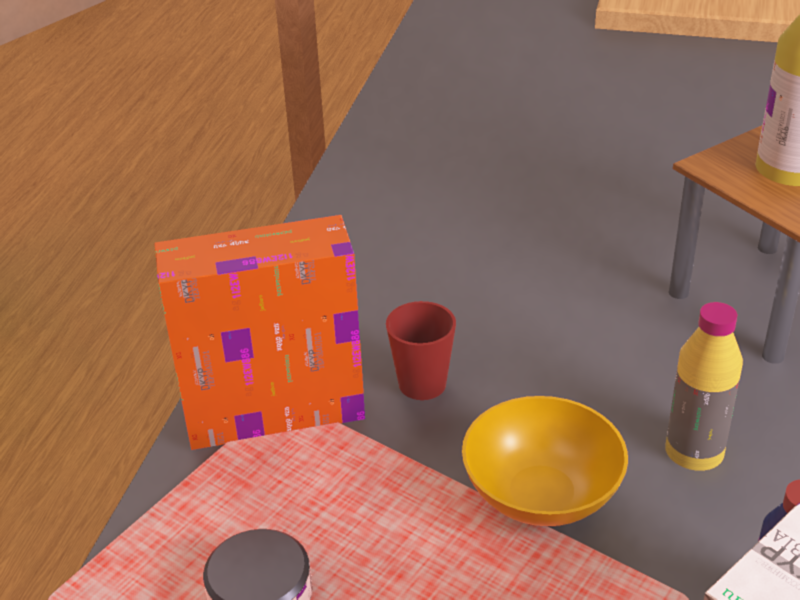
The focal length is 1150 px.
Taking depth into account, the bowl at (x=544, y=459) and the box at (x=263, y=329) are 278 mm apart.
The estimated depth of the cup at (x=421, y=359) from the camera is 1079 mm.
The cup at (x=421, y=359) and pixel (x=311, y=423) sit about 121 mm from each other.
